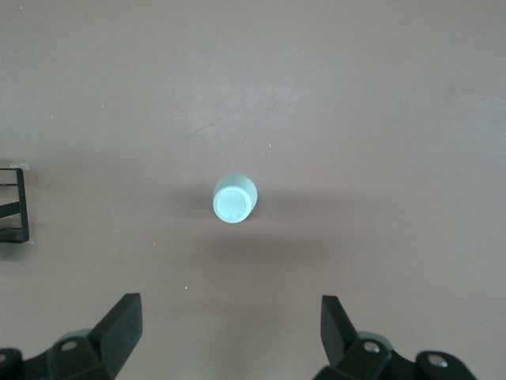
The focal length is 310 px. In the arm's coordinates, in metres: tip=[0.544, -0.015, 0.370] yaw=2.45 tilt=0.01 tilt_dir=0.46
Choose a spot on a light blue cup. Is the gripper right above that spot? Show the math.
Light blue cup: at (236, 195)
Going straight down, the gripper lands at: (246, 206)
Offset right in the image ~ -0.016 m
Offset up in the image ~ 0.016 m
Image right, in the arm's axes = (cos(yaw), sin(yaw)) = (cos(2.45), sin(2.45)) = (-0.770, 0.638)
Image up, in the arm's axes = (-sin(yaw), cos(yaw)) = (-0.638, -0.770)
Move = offset right * image right + offset up * image up = -0.016 * (-0.770, 0.638) + 0.016 * (-0.638, -0.770) = (0.002, -0.023) m
Target = tip + move = (0.544, -0.015) + (0.002, -0.023) = (0.546, -0.038) m
Distance to move = sqrt(0.002**2 + (-0.023)**2) = 0.023 m
Lined up (within 0.02 m)? 0.023 >= 0.02, so no
